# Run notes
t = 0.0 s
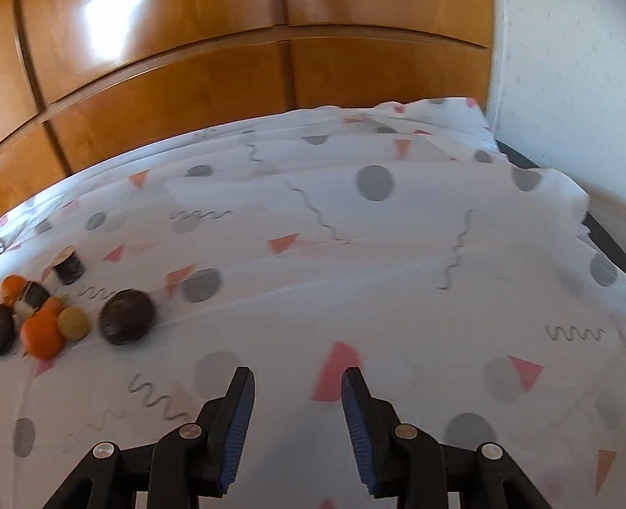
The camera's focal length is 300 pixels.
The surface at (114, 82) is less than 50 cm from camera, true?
Yes.

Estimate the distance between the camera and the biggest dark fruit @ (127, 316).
About 15.8 cm.

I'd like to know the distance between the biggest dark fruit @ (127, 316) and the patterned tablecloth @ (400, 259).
About 18.9 cm.

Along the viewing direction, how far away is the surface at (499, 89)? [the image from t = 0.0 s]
About 42.5 cm.

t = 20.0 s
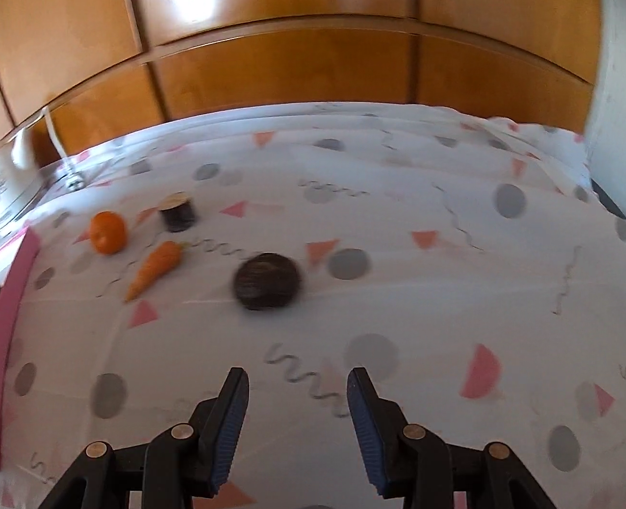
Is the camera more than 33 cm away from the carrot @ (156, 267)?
No.

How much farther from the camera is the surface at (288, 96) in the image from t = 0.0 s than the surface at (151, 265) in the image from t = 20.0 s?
20.5 cm.

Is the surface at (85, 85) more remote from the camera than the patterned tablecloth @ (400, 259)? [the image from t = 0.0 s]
Yes.

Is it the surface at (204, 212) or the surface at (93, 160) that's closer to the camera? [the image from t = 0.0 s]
The surface at (204, 212).

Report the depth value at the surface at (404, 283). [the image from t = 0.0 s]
About 19.0 cm.

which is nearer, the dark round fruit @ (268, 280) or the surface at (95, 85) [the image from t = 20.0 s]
The dark round fruit @ (268, 280).

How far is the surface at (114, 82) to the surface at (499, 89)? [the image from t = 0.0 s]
About 65.4 cm.

